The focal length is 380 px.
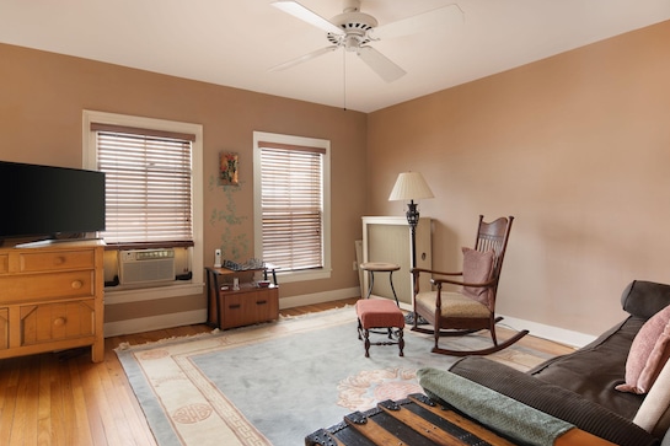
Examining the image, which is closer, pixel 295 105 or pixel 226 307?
pixel 226 307

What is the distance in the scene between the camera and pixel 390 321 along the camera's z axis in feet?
10.1

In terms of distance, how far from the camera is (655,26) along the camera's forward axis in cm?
313

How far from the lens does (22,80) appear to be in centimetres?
318

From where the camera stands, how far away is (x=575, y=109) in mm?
3543

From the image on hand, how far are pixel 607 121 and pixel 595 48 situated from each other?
644 mm

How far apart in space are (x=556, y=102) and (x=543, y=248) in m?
1.37

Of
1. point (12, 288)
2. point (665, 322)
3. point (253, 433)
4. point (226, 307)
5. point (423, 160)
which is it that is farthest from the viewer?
point (423, 160)

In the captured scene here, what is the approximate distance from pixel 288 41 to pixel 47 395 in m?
3.23

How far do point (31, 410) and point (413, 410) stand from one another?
2392 millimetres

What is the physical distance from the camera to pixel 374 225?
503 centimetres

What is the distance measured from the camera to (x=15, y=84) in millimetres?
3150

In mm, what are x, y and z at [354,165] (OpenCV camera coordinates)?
(270, -826, 5466)

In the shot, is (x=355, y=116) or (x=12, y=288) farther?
(x=355, y=116)

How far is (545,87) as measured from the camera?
12.3ft

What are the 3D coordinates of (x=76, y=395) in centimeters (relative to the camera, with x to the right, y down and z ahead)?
(-174, 116, 240)

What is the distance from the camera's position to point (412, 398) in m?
1.37

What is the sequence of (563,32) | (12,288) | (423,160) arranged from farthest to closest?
1. (423,160)
2. (563,32)
3. (12,288)

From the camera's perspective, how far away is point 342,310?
4626 millimetres

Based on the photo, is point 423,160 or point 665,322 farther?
point 423,160

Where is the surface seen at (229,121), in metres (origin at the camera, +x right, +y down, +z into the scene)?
(-1.23, -1.17, 4.32)

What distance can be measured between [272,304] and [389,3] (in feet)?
9.86

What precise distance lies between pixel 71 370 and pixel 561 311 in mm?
4276
